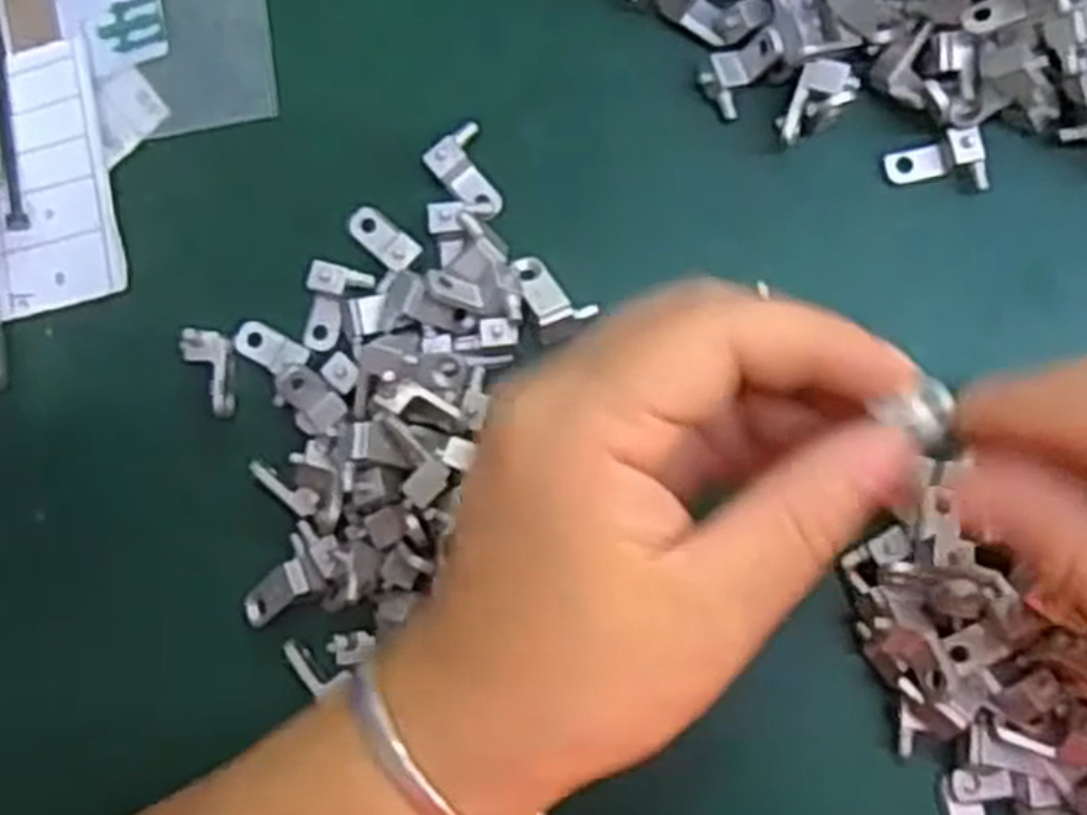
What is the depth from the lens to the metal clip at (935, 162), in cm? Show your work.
Edges: (881, 167), (986, 157)
Physical size across the line of sight ≈ 2.8 cm
Size in the image = sqrt((986 - 881)^2 + (167 - 157)^2) = 105 px
Focal length ≈ 1140 px
Depth = focal length * physical size / size in the image = 1140 * 2.8 / 105 = 30.4 cm
